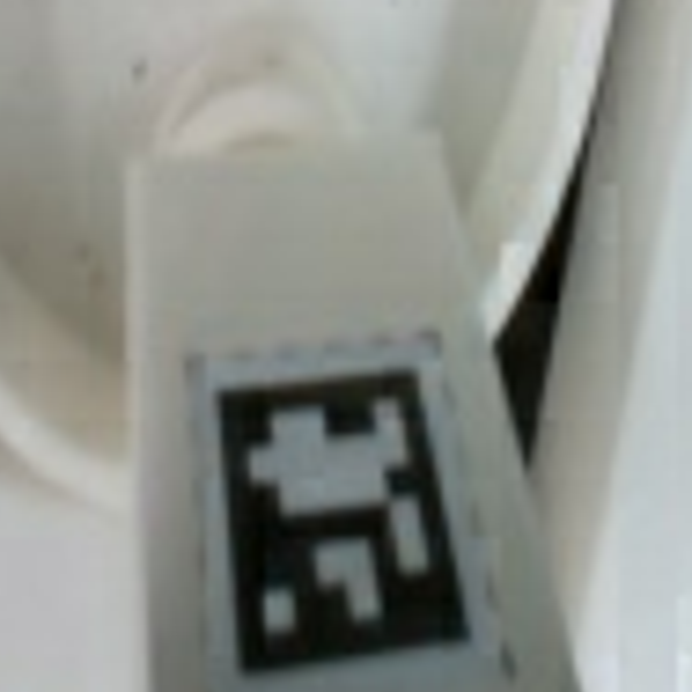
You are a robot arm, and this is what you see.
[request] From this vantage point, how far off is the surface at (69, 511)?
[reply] 150 millimetres
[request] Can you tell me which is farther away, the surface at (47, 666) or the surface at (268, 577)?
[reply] the surface at (47, 666)
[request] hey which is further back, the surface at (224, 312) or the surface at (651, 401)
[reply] the surface at (651, 401)
